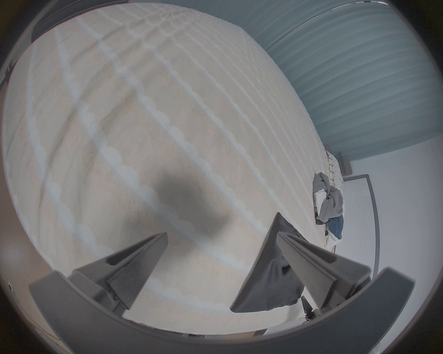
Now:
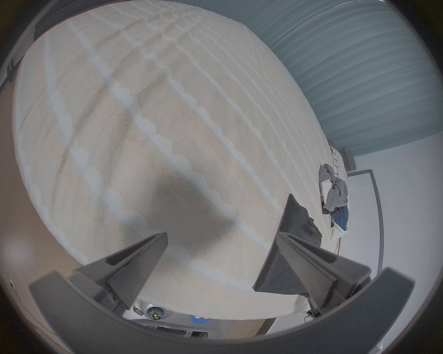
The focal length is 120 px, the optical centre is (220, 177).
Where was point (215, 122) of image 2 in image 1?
[190, 143]
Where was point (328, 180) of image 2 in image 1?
[322, 190]
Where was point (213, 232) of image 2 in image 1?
[186, 263]
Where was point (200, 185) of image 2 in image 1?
[170, 217]
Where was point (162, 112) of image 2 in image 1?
[129, 138]
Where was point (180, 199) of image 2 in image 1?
[148, 233]
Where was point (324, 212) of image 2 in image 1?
[317, 223]
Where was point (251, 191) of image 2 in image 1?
[231, 216]
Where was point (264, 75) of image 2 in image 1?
[256, 81]
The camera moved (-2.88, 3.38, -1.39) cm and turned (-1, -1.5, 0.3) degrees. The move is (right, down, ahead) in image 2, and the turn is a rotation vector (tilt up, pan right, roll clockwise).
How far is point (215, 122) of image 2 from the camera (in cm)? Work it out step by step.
Match in image 1: (190, 143)
Lens distortion: small
Corrected for the turn = (190, 143) rotated by (1, 1.5, -0.3) degrees = (193, 141)
Parallax in x = 193 - 215 = -22 px
Pixels from centre = 193 - 220 = -27 px
Depth = (focal length × move right - pixels from centre × move ahead) / parallax = (120 × (-2.88) - (-27) × (-1.39)) / (-22) = (-345.6 - 37.53) / (-22) = -383.13 / (-22) = 17.4 cm
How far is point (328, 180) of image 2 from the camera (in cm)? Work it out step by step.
Match in image 1: (322, 190)
Lens distortion: too large to triangulate
Depth by eye ≈ 42.9 cm
